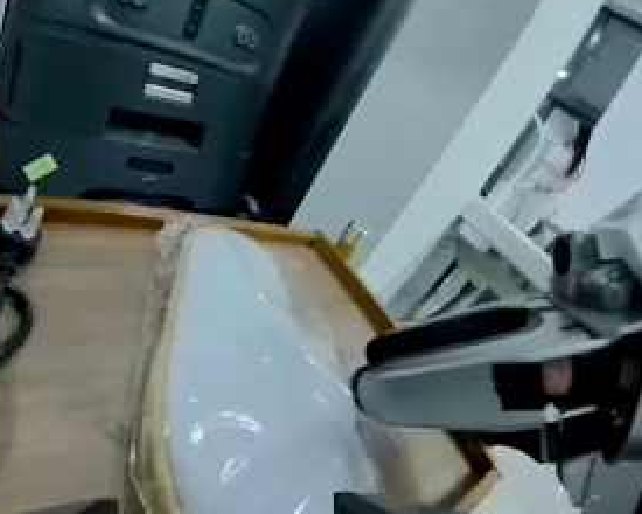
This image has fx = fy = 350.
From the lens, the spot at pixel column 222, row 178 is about 84.0 cm away.
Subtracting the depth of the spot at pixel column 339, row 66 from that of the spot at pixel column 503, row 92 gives -37.7 cm.
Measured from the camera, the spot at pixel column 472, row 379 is 12.9 cm away.
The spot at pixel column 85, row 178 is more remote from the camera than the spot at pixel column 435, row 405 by 46.6 cm.
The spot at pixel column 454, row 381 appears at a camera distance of 13.1 cm.
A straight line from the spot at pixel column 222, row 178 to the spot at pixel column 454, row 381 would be 80.0 cm long.
